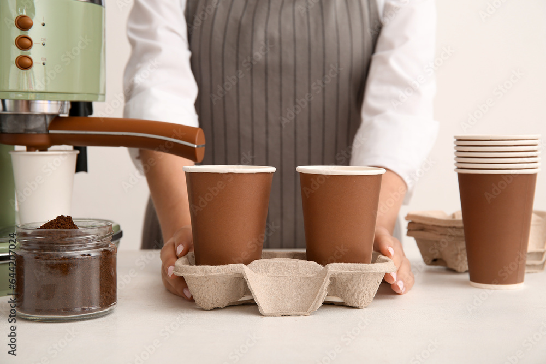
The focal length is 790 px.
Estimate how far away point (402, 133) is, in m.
1.118
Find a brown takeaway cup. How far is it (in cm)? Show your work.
Position in the image: (497, 224)
Edges: (497, 169), (497, 288)
Size in pixels = 288 - 169 = 119 px
True size: about 12.7 cm
Depth = focal length * true size / size in pixels = 790 * 12.7 / 119 = 84.3 cm
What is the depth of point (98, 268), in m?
0.731
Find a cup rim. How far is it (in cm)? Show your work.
Position in the image: (340, 169)
Edges: (296, 168), (385, 171)
Size in pixels = sqrt((385 - 296)^2 + (171 - 168)^2) = 89 px
True size: about 8.5 cm
Depth = focal length * true size / size in pixels = 790 * 8.5 / 89 = 75.4 cm
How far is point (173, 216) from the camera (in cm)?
98.5
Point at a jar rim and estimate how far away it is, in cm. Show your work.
Position in the image: (78, 222)
Edges: (16, 227), (112, 225)
Size in pixels = sqrt((112 - 16)^2 + (227 - 225)^2) = 96 px
True size: about 9.2 cm
Depth = focal length * true size / size in pixels = 790 * 9.2 / 96 = 75.7 cm
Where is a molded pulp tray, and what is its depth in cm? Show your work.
Position in the image: (283, 283)
Edges: (175, 273), (395, 270)
Size in pixels = sqrt((395 - 175)^2 + (273 - 270)^2) = 220 px
True size: about 20.9 cm
Depth = focal length * true size / size in pixels = 790 * 20.9 / 220 = 75.0 cm
